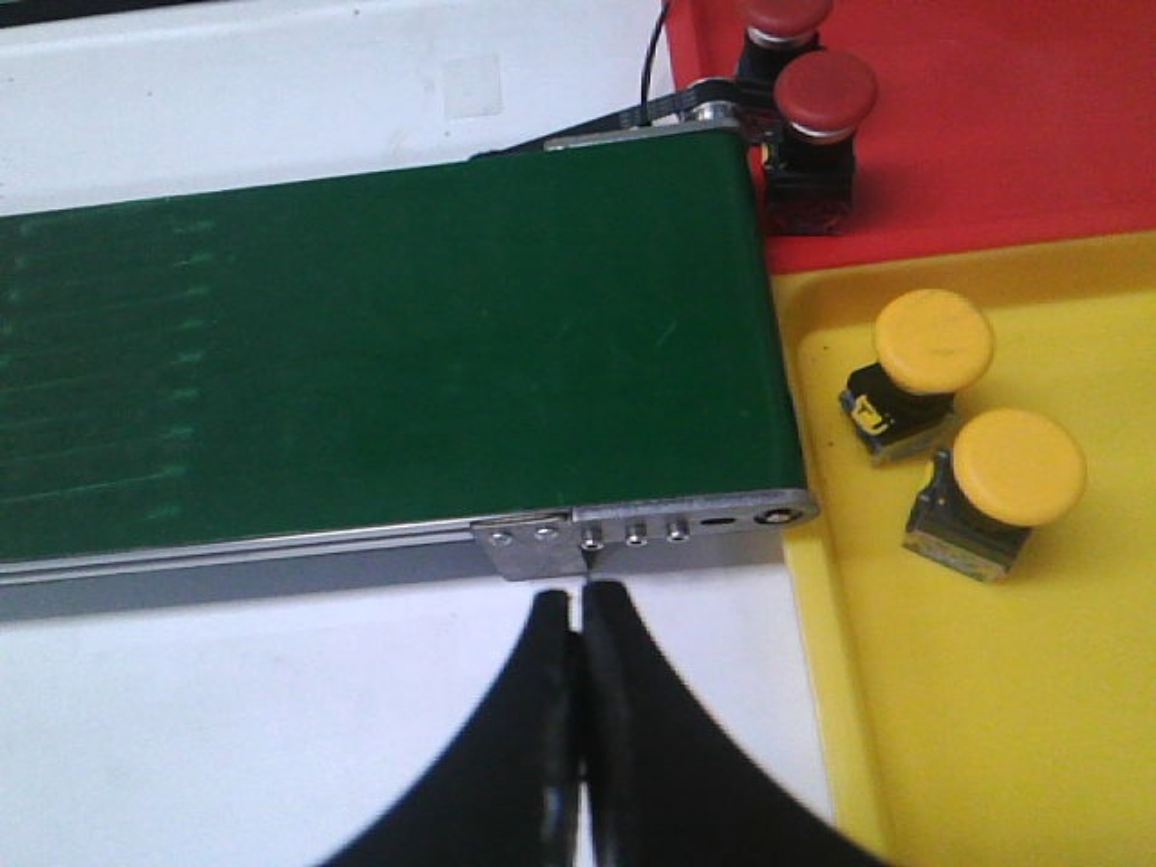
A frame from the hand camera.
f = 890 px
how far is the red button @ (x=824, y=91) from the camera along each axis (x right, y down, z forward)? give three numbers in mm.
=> (95, -122, 339)
